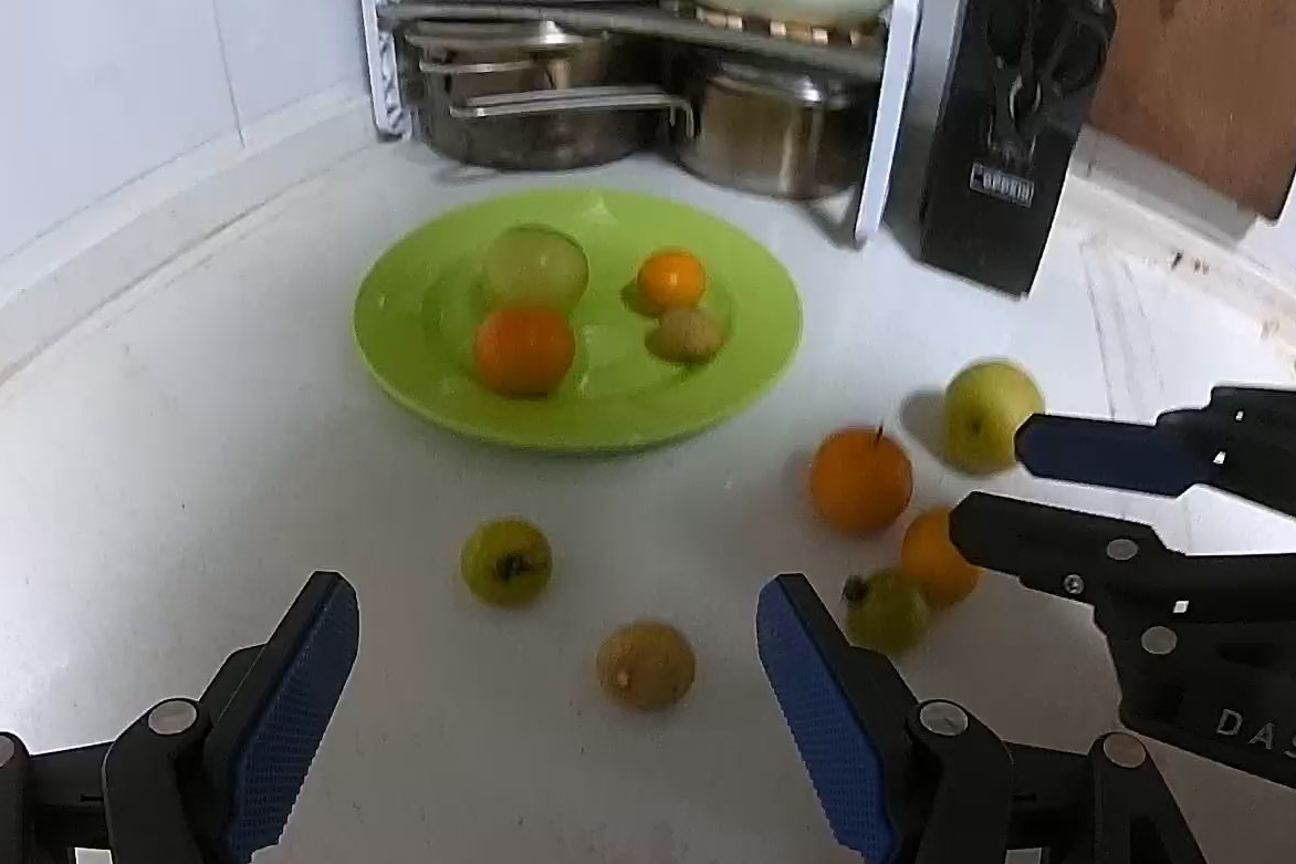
Not the length, the width: how wide is the yellow-green fruit at (x=507, y=561)? Tell me briefly.
I'd estimate 0.029 m.
Seen from the camera, which is farther off, the green apple at (x=992, y=396) or the small brownish round fruit at (x=641, y=660)? Tell me briefly.
The green apple lies farther out.
